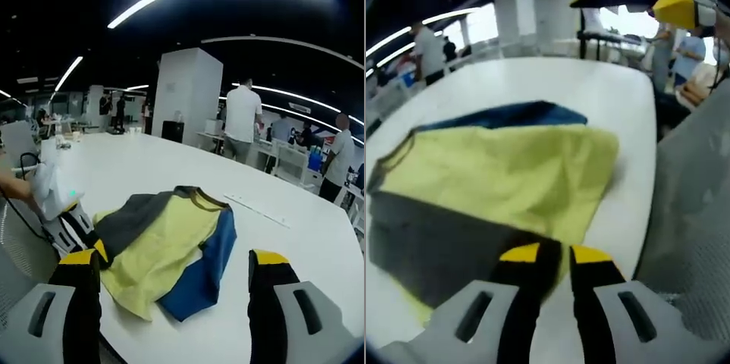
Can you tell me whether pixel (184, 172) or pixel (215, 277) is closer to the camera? pixel (215, 277)
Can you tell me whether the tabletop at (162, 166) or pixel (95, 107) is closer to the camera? tabletop at (162, 166)
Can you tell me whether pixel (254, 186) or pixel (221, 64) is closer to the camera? pixel (254, 186)
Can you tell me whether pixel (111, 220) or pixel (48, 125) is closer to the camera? pixel (111, 220)
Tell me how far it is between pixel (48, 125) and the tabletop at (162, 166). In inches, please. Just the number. 189.8
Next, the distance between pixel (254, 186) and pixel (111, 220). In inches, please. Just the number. 26.8
